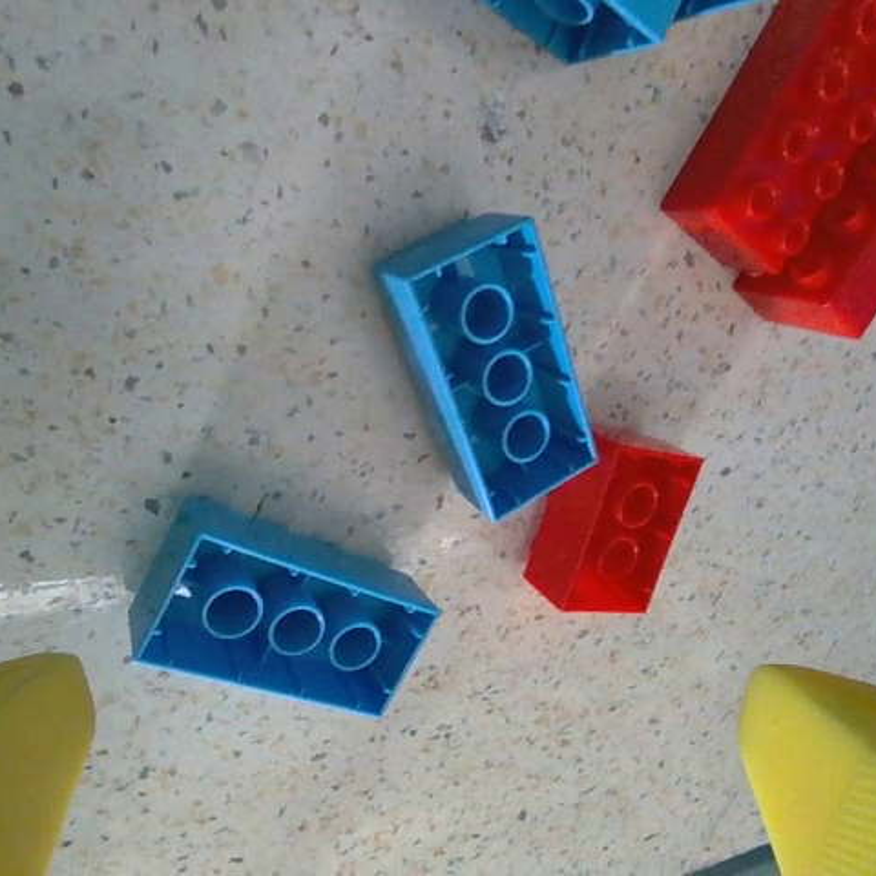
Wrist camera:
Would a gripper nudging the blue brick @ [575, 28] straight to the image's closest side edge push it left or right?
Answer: Right.
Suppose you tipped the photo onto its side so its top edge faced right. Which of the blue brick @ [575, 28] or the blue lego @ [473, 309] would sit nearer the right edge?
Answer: The blue brick.
